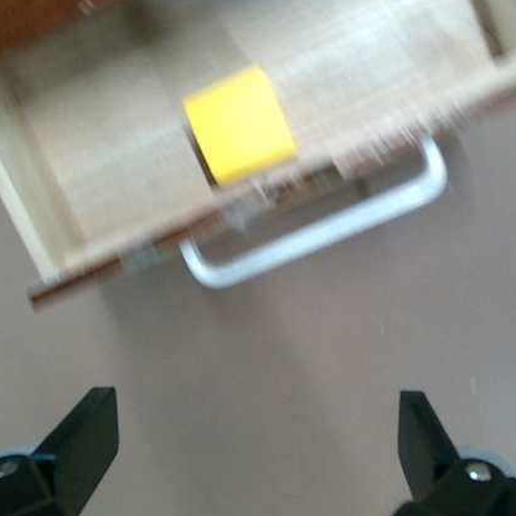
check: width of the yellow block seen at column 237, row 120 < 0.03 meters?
no
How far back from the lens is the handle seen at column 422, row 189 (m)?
0.291 meters
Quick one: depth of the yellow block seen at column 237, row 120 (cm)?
26.7 centimeters
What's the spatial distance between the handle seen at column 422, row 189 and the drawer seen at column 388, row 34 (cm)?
10.2 centimeters
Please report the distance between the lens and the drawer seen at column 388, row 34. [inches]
12.0 inches
